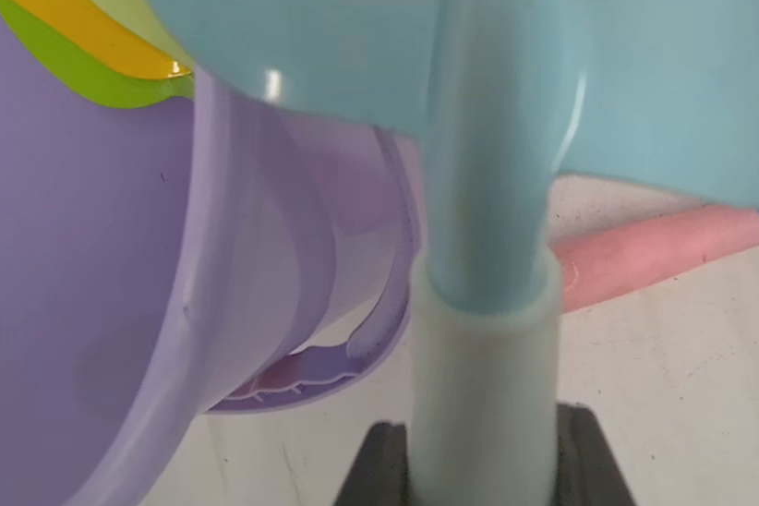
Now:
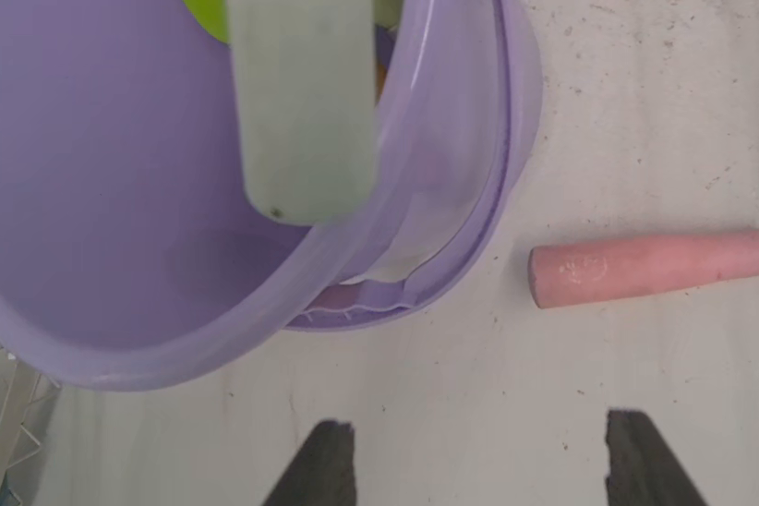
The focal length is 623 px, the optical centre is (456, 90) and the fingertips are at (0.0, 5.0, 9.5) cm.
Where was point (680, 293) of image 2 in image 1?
[667, 282]
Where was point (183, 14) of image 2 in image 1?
[54, 88]
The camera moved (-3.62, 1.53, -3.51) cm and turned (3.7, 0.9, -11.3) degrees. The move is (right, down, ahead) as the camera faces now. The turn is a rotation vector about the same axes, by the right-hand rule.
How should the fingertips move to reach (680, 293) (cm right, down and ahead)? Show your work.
In image 1: (667, 282)
Lens distortion: small
Without the rotation = (667, 282) rotated by (-3.7, -0.9, 11.3) degrees = (615, 364)
Parallax in y = 364 − 293 = 71 px
Pixels from centre = 364 − 90 = 274 px
Depth = (focal length × move down − pixels from centre × move ahead) ÷ parallax = (623 × 1.53 − 274 × (-3.51)) ÷ 71 = (953.19 − (-961.74)) ÷ 71 = 1914.93 ÷ 71 = 27.0 cm
Right of the camera ≈ 9.7 cm
Down from the camera ≈ 8.2 cm
From the fingertips = (right, down, depth) − fingertips = (9.7, 8.2, 27.0) − (0.0, 5.0, 9.5) = (9.7, 3.2, 17.5) cm
Would closing now pinch that exact spot? no
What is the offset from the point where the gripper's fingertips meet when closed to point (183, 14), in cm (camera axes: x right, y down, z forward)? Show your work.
In image 1: (54, 88)
Lens distortion: small
Without the rotation = (54, 88) rotated by (-3.7, -0.9, 11.3) degrees = (45, 48)
Parallax in x = 45 − 183 = -138 px
Pixels from centre = 45 − 456 = -411 px
Depth = (focal length × move right − pixels from centre × move ahead) ÷ parallax = (623 × (-3.62) − (-411) × (-3.51)) ÷ (-138) = (-2255.26 − 1442.61) ÷ (-138) = -3697.87 ÷ (-138) = 26.8 cm
Right of the camera ≈ -11.8 cm
Down from the camera ≈ -3.1 cm
From the fingertips = (right, down, depth) − fingertips = (-11.8, -3.1, 26.8) − (0.0, 5.0, 9.5) = (-11.8, -8.1, 17.3) cm
Would closing now pinch that exact spot? no
